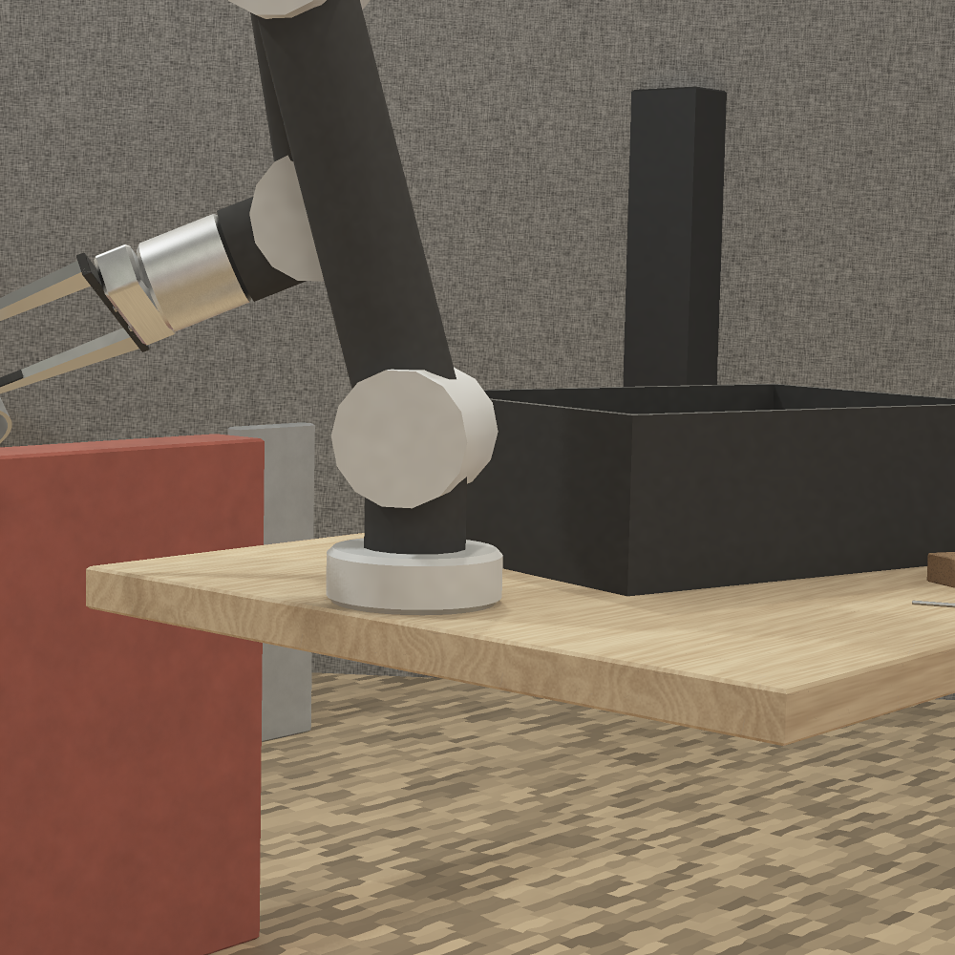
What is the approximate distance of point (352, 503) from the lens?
15.247 ft

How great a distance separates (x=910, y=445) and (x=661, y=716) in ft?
1.530

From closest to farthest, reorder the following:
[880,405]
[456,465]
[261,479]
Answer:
[456,465] < [880,405] < [261,479]

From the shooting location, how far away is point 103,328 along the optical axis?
15.319 feet

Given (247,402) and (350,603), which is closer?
(350,603)

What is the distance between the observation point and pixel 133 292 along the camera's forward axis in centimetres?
129.6

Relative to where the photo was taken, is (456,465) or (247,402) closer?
(456,465)

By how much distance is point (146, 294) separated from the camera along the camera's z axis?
130.5cm

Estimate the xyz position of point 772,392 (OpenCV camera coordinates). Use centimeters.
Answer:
(25.5, -7.4, 172.6)

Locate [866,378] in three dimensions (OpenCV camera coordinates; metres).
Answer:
(0.877, -0.223, 4.492)

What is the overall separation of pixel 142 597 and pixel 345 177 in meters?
0.331

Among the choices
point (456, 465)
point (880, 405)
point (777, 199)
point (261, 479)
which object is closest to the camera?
point (456, 465)

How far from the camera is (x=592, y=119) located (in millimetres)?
4500

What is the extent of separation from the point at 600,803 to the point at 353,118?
2.510m

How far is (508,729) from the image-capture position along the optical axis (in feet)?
13.647

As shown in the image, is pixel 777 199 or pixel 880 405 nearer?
pixel 880 405

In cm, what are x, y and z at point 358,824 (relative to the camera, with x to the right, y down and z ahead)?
(-20.4, 59.5, 342.0)

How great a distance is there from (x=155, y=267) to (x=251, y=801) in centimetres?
160.5

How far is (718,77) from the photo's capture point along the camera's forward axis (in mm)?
4461

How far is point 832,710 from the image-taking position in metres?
1.066

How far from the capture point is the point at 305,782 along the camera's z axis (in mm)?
3692

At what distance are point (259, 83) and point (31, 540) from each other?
2.324m

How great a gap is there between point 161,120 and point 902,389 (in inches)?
70.94
